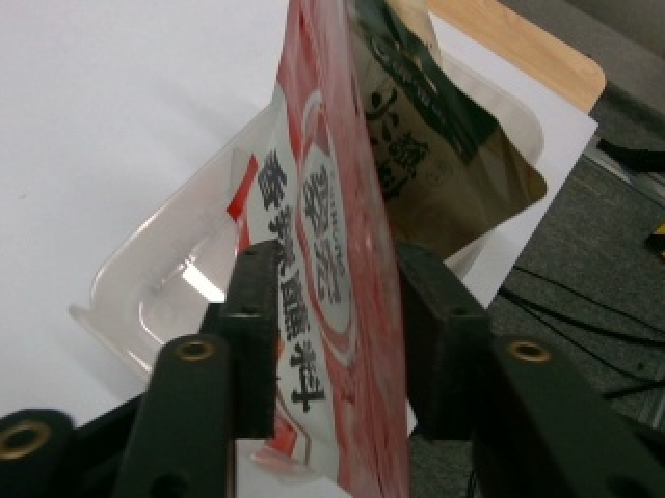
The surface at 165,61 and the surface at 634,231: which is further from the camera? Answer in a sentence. Between the surface at 165,61 and the surface at 634,231, the one lying at greater depth is the surface at 634,231.
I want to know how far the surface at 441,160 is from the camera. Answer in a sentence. In camera coordinates, the surface at 441,160 has a depth of 20.9 centimetres.
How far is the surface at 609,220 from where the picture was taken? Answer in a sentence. The distance between the lens and the surface at 609,220 is 116.5 centimetres.
